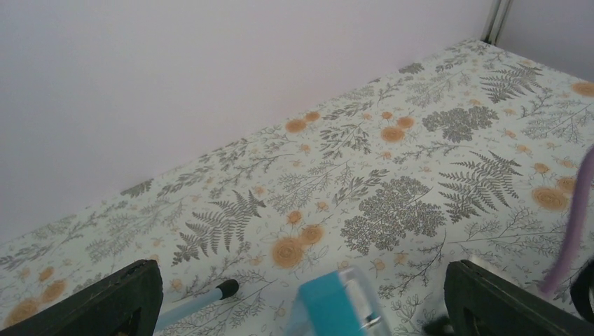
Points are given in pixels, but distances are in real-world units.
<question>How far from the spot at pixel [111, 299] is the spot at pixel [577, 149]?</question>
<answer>60.9 cm</answer>
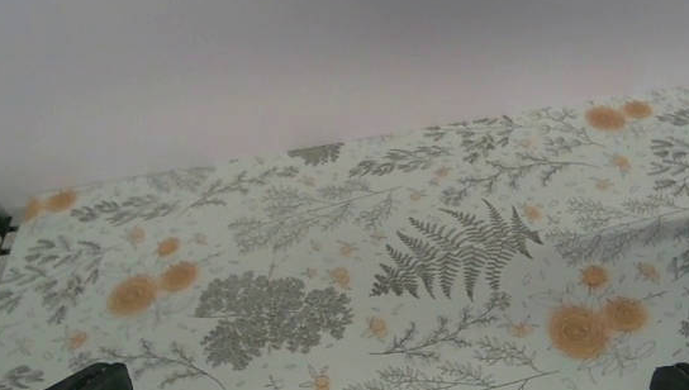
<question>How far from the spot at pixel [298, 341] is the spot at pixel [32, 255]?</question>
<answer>27.4 cm</answer>
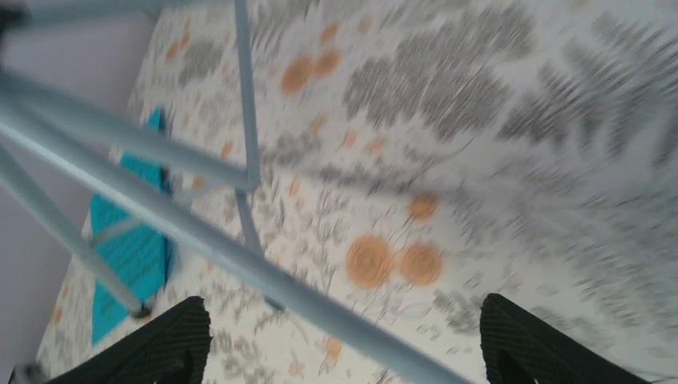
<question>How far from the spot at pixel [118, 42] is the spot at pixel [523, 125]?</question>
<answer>79.1 cm</answer>
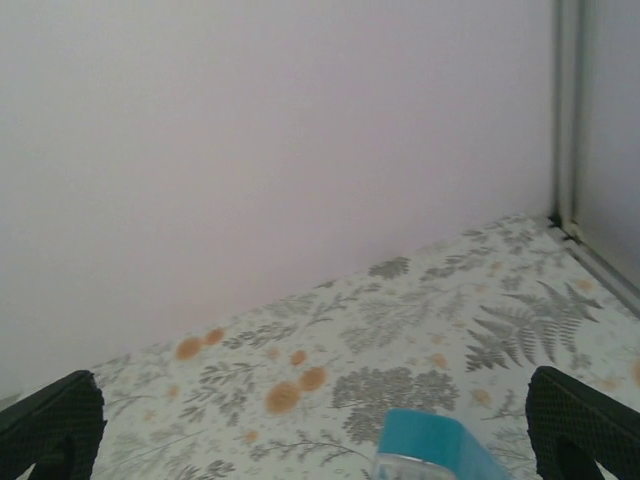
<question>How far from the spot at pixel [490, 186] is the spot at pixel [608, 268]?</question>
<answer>16.5 cm</answer>
